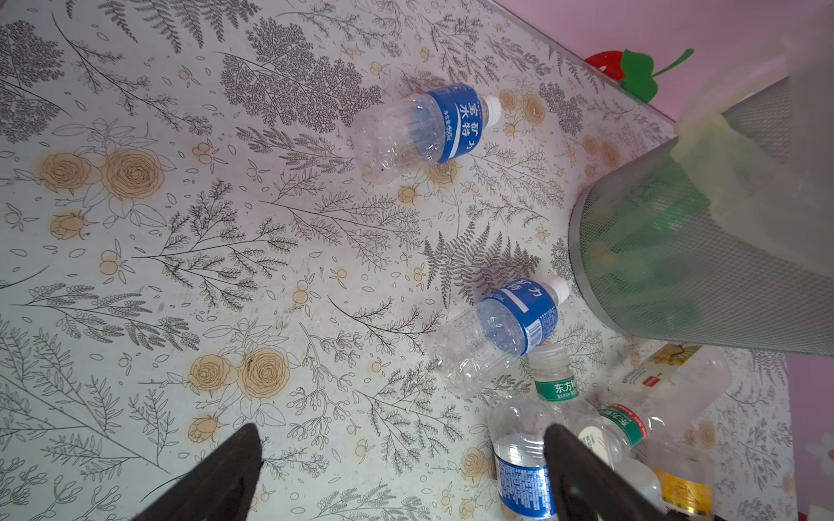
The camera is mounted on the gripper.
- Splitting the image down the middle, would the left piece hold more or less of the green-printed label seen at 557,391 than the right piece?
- Less.
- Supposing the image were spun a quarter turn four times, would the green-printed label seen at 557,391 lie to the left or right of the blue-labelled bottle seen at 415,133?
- Right.
